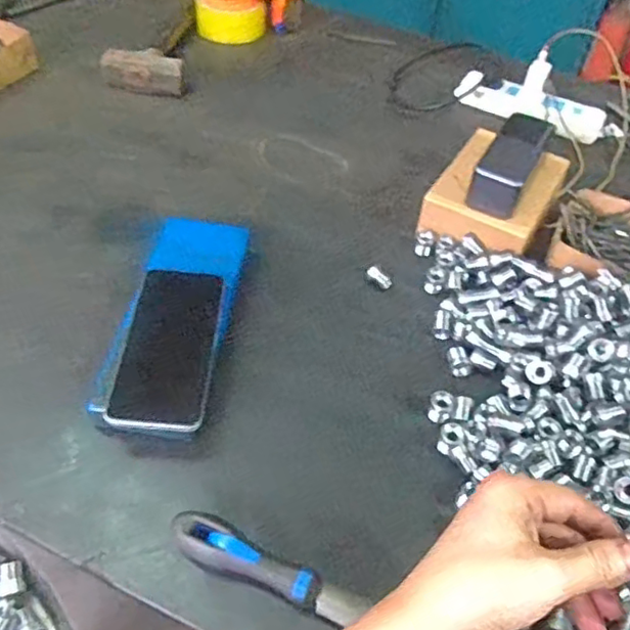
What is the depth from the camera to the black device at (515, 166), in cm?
69.4
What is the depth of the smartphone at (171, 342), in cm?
54.1
